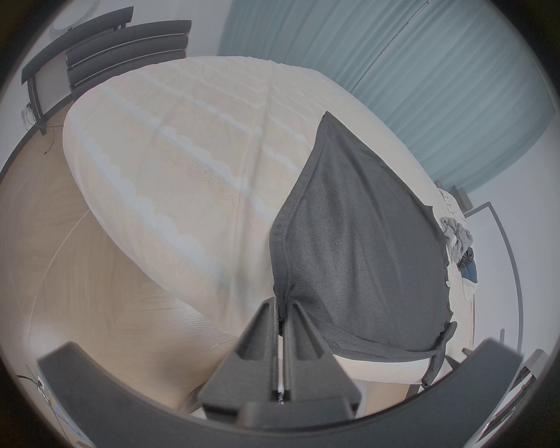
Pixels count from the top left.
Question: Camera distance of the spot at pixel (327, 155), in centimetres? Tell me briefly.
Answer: Somewhere near 22.7 centimeters.

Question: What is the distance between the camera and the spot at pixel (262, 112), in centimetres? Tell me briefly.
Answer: Roughly 21.1 centimeters.

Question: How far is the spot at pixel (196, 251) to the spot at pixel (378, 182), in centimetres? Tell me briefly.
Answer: Roughly 33.6 centimeters in a straight line.

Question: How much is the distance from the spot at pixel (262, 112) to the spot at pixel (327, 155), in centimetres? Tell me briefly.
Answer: 12.7 centimeters

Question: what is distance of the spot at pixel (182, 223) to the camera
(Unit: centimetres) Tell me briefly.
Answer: It's 11.1 centimeters away.

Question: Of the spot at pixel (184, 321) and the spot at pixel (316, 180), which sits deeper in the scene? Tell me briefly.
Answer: It's the spot at pixel (184, 321).

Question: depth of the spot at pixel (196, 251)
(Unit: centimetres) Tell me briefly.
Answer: It's about 11.0 centimeters away.

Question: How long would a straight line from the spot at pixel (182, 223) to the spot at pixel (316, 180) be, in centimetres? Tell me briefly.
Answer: I'd say 16.0 centimeters.

